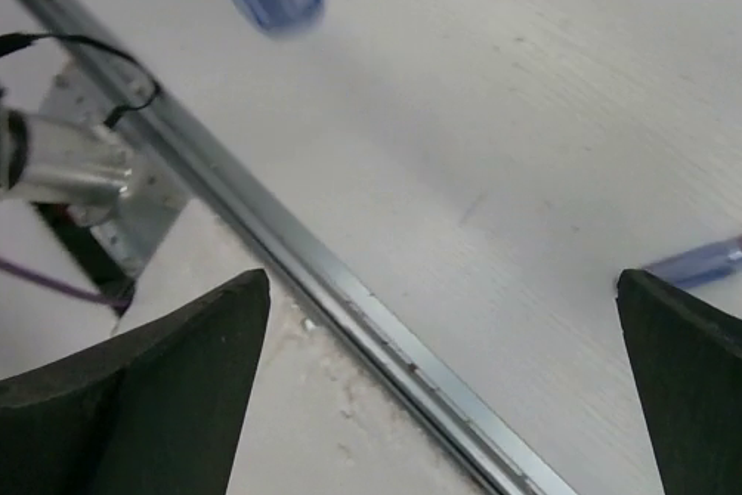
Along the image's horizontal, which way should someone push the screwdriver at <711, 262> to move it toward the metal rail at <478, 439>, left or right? Left.
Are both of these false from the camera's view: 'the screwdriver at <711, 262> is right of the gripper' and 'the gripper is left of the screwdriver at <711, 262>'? No.
